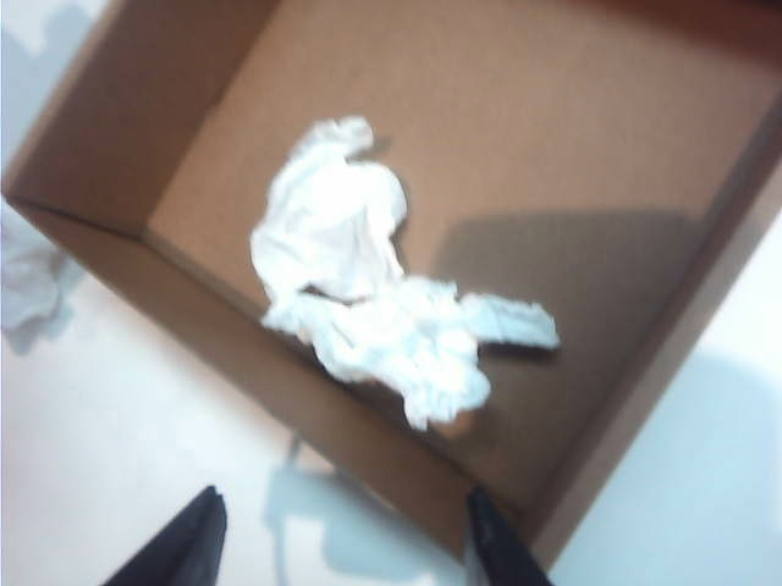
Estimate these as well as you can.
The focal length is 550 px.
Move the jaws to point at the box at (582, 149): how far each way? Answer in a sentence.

Depth aside, aligning with the box at (582, 149) needs a move of 6.8 cm right and 2.5 cm up.

